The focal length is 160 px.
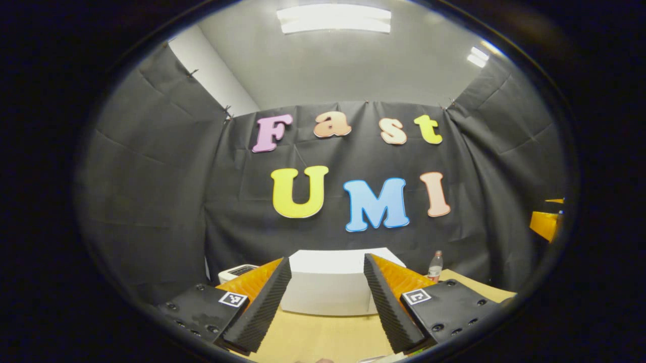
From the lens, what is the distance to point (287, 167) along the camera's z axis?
100.4 centimetres

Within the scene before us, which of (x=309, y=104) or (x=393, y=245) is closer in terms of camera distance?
(x=393, y=245)

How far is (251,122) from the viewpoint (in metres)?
1.20

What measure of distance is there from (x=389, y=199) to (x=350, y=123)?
2.192ft

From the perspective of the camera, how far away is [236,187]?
964 millimetres

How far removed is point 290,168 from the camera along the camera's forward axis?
1.00 metres

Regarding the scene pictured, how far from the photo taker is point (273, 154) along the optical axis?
1.06 meters

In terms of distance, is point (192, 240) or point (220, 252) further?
point (220, 252)

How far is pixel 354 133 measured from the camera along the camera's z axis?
3.484 feet

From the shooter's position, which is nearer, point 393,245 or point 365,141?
point 393,245

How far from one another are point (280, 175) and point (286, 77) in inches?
86.03

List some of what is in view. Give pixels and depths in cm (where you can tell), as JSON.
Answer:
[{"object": "white toaster", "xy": [234, 271], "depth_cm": 54.5}, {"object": "white microwave oven", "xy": [330, 288], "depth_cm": 41.5}, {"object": "plastic bottle", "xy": [434, 265], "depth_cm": 50.2}, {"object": "wooden table", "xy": [323, 337]}]

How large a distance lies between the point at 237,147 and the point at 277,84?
1.91 m

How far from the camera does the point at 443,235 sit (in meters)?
0.73

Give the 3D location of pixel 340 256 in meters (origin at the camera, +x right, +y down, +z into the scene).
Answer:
(0.072, 0.344, 0.614)

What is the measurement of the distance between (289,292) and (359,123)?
1201mm

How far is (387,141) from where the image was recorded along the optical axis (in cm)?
100.4

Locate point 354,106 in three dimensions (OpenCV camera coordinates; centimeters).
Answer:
(24.9, -72.6, 117.3)
